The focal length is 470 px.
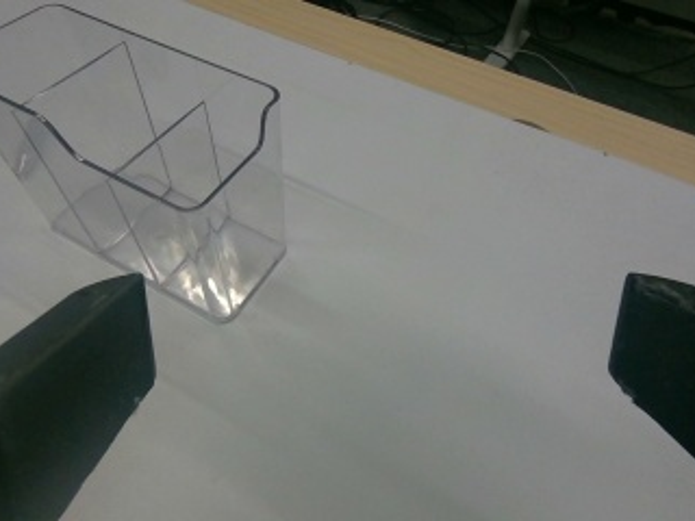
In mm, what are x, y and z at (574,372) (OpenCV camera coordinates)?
(111, 55, 232)

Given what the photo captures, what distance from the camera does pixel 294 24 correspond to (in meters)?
0.44

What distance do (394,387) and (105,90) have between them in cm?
18.9

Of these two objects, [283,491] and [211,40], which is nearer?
[283,491]

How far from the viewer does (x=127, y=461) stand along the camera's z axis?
194mm

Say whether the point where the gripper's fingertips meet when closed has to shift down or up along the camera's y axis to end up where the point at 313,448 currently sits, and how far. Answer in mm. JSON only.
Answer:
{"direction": "down", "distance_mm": 75}

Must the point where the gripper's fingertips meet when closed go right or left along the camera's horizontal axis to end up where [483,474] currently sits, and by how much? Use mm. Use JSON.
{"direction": "right", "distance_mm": 52}

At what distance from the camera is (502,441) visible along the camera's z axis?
0.21 meters

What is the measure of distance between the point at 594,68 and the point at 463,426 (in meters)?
1.71

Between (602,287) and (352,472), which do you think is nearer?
(352,472)

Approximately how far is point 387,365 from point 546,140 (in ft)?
0.68

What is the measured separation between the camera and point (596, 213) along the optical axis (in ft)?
0.96

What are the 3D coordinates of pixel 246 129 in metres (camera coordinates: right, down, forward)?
(-0.045, -0.058, 0.208)

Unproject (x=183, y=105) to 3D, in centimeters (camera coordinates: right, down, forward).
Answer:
(-7.6, -7.2, 21.6)

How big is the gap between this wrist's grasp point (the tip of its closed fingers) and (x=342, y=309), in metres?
0.13

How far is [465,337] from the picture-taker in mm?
239

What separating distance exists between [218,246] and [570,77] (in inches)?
65.08

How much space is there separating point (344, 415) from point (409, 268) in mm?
89

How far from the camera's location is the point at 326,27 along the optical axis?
0.44 metres

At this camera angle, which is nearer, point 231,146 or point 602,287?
point 231,146

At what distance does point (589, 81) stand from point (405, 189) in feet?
5.01

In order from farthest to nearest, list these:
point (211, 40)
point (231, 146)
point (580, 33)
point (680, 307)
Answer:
point (580, 33) → point (211, 40) → point (231, 146) → point (680, 307)

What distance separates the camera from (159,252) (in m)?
0.20

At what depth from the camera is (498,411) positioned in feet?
0.72

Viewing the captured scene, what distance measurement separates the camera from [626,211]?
11.65 inches

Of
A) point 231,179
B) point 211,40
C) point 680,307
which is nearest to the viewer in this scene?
point 680,307

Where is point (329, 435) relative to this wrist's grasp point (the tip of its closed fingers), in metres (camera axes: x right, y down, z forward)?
(-0.014, 0.070, 0.094)
